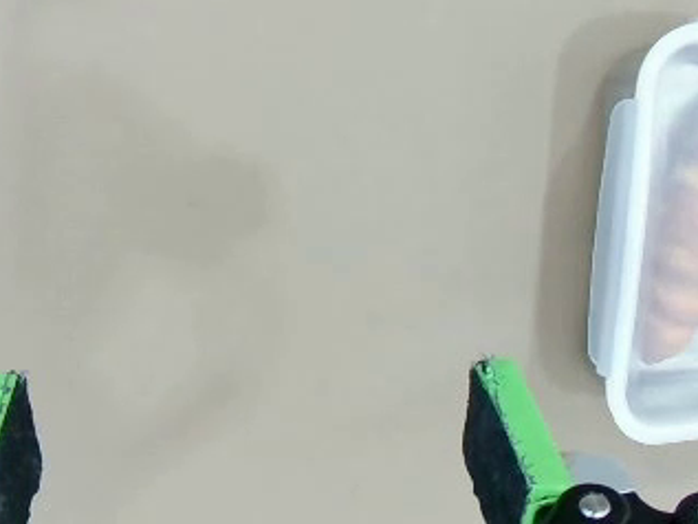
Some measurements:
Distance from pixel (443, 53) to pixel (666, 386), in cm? Around 21.5 centimetres.
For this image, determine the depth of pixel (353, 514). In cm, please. Its depth is about 41.2 centimetres.
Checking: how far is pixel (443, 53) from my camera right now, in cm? 36.2 centimetres from the camera.
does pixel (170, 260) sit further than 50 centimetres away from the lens nope
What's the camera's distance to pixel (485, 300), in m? Looks like 0.392 metres.
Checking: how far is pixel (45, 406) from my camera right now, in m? That's 0.380 metres.
